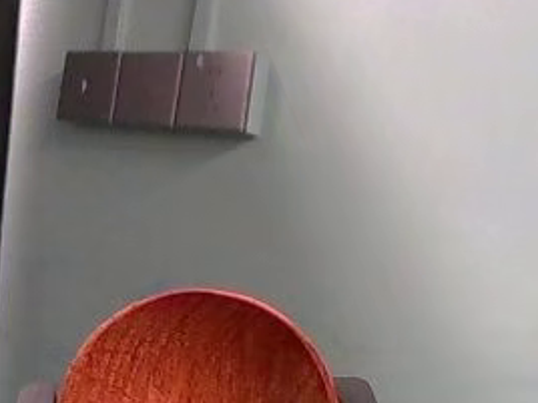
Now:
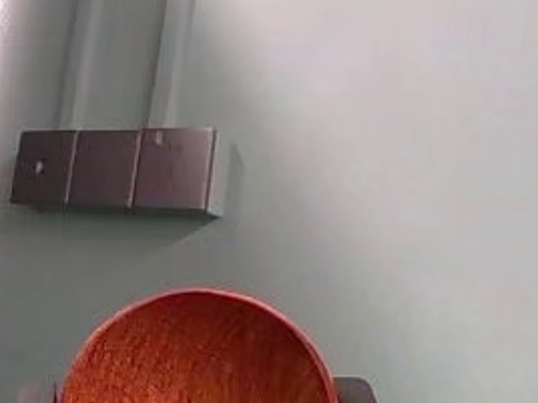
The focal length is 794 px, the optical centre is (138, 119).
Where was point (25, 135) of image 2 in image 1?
[70, 55]
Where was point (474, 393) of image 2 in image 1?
[491, 305]
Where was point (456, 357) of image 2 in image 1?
[476, 272]
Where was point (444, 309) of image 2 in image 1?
[467, 228]
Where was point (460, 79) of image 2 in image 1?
[495, 10]
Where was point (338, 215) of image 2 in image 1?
[370, 138]
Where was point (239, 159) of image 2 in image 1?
[277, 82]
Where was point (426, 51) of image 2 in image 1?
out of view
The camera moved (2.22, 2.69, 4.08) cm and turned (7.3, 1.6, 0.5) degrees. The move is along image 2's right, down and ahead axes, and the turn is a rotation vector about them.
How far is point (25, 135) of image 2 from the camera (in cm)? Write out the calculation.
In image 1: (70, 55)
Lens distortion: small
Corrected for the turn = (70, 55) rotated by (-7.3, -1.6, -0.5) degrees = (48, 157)
Parallax in x = 48 − 25 = 23 px
Pixels from centre = 48 − 138 = -90 px
Depth = (focal length × move right − pixels from centre × move ahead) ÷ parallax = (794 × 2.22 − (-90) × 4.08) ÷ 23 = (1762.68 − (-367.2)) ÷ 23 = 2129.88 ÷ 23 = 92.6 cm
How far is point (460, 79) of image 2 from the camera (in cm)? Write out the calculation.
In image 1: (495, 10)
Lens distortion: small
Corrected for the turn = (495, 10) rotated by (-7.3, -1.6, -0.5) degrees = (465, 110)
Parallax in y = 110 − 79 = 31 px
Pixels from centre = 110 − 119 = -9 px
Depth = (focal length × move down − pixels from centre × move ahead) ÷ parallax = (794 × 2.69 − (-9) × 4.08) ÷ 31 = (2135.86 − (-36.72)) ÷ 31 = 2172.58 ÷ 31 = 70.1 cm
